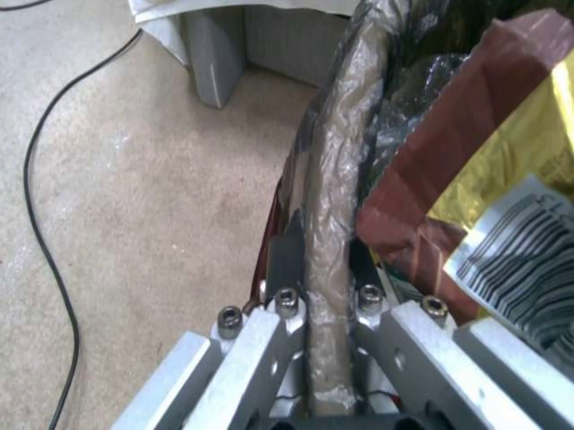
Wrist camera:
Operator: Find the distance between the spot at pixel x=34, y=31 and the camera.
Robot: 70.7 cm
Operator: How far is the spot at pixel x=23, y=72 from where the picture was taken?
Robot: 62.7 cm
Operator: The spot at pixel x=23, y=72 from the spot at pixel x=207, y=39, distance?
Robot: 44.6 cm
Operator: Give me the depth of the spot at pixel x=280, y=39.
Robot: 61.4 cm
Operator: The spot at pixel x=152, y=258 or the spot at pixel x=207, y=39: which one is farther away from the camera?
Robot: the spot at pixel x=207, y=39
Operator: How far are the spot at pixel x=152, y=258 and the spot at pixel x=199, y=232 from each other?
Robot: 7.6 cm
